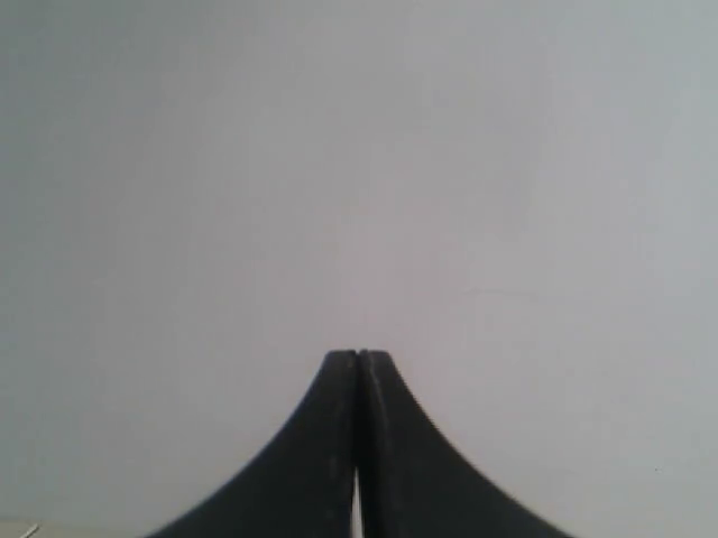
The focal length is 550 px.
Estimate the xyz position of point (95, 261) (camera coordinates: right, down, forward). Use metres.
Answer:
(-0.268, 0.018, 0.570)

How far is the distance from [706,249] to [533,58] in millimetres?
249

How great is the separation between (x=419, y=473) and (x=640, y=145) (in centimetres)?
53.4

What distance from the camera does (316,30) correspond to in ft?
1.702

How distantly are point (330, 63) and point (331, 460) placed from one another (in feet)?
1.616

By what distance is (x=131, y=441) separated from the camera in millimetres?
635

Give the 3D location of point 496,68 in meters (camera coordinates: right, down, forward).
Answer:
(0.130, -0.164, 0.519)

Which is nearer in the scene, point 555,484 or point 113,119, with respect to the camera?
point 113,119

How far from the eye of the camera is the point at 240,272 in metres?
0.566

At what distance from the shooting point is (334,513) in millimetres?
63

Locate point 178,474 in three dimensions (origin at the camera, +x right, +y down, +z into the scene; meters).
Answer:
(-0.209, 0.271, 0.654)

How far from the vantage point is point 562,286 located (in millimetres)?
553

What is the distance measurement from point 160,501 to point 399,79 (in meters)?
0.556

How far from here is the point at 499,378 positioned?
575mm

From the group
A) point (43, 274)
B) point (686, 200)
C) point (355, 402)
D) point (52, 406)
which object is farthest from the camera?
point (52, 406)

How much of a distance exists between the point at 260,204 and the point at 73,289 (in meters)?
0.218

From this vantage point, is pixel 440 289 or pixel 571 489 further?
pixel 571 489

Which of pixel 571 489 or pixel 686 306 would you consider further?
pixel 571 489

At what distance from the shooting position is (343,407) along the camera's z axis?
91mm

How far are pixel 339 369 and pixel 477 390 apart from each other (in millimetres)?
507

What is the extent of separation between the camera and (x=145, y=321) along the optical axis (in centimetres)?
58.4

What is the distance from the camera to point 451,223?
54.6 cm

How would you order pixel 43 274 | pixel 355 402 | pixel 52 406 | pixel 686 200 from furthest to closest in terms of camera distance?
pixel 52 406, pixel 43 274, pixel 686 200, pixel 355 402
